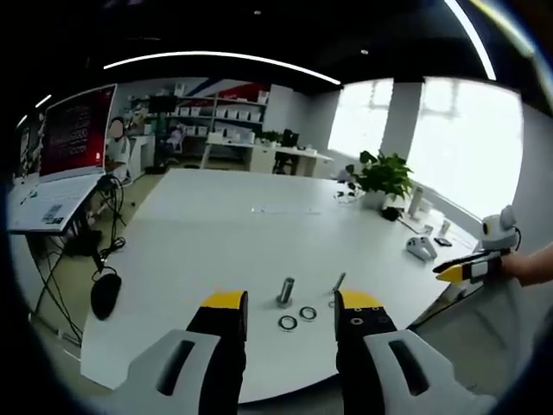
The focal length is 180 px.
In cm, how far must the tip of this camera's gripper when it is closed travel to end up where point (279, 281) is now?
28.8

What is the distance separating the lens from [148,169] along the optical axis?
9.597ft

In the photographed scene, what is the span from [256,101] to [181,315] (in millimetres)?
5680

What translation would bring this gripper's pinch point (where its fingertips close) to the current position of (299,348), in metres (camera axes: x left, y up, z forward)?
(-0.022, -0.181, 0.121)

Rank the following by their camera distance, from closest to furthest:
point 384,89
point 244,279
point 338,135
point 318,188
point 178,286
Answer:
point 178,286, point 244,279, point 318,188, point 384,89, point 338,135

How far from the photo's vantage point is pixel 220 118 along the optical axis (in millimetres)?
4319

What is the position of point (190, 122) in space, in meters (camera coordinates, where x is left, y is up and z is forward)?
(2.672, 2.445, 4.071)

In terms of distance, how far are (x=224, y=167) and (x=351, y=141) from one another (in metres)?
2.952

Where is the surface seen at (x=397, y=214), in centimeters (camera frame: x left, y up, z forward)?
(-61.5, -1.8, 90.3)

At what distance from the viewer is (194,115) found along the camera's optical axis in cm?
404.6

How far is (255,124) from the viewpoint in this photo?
15.595 feet

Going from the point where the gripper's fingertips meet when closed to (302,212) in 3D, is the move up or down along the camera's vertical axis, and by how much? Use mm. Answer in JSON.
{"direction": "up", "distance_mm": 48}

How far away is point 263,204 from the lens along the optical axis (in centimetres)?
76.7

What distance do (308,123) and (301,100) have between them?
82.7 centimetres

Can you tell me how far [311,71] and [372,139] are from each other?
2.282 m

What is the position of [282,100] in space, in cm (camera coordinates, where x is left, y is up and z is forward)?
(18.2, 343.3, 493.5)

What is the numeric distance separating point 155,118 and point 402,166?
4006 mm

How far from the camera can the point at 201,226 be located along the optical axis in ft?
1.692

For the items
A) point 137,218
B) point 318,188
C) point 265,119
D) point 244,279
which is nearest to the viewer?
point 244,279

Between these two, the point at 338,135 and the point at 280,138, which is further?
the point at 338,135

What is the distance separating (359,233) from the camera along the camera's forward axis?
696mm

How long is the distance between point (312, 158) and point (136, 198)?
10.557 feet

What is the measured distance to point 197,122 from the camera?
4.157m

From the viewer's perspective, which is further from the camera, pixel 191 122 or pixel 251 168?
pixel 191 122

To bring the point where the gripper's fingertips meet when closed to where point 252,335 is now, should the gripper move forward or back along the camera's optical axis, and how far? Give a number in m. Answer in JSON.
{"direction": "forward", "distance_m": 0.132}

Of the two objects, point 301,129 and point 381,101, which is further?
point 301,129

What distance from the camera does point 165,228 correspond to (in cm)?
45.7
